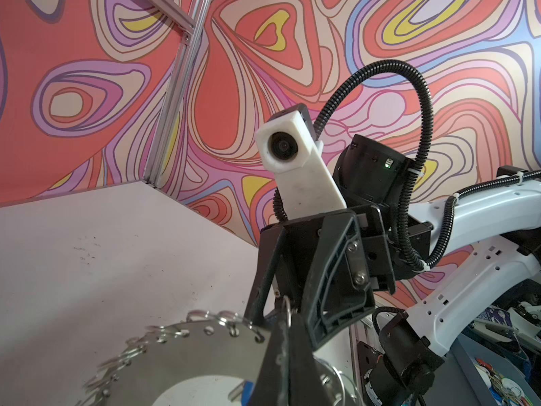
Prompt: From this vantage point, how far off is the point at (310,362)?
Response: Roughly 6.8 centimetres

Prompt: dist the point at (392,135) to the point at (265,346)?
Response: Roughly 62.4 centimetres

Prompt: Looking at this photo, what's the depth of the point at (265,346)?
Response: Roughly 11.3 centimetres

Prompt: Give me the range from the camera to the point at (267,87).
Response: Roughly 65.1 centimetres

